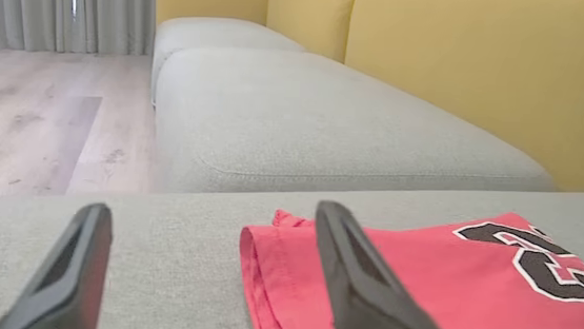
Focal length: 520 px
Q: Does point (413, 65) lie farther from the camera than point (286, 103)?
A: yes
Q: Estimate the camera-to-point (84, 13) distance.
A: 3.40 m
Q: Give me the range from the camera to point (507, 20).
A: 1.00 m
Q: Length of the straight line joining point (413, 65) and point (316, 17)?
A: 0.79 m
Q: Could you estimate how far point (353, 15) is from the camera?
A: 1.71 m
